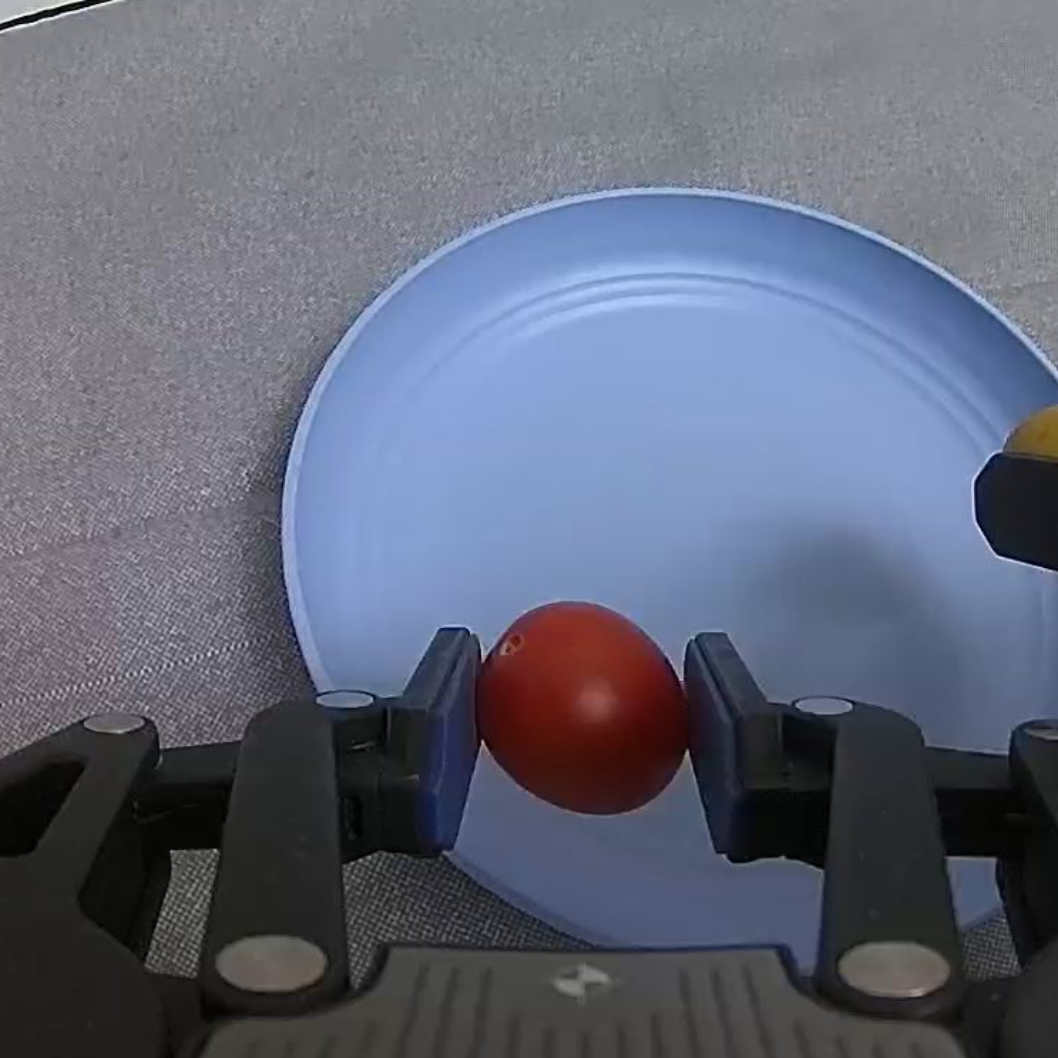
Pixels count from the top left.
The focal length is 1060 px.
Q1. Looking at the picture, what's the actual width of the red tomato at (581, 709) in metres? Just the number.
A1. 0.030

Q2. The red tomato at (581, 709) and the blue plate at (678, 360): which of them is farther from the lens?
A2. blue plate

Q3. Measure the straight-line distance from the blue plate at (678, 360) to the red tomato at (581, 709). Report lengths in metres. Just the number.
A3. 0.147

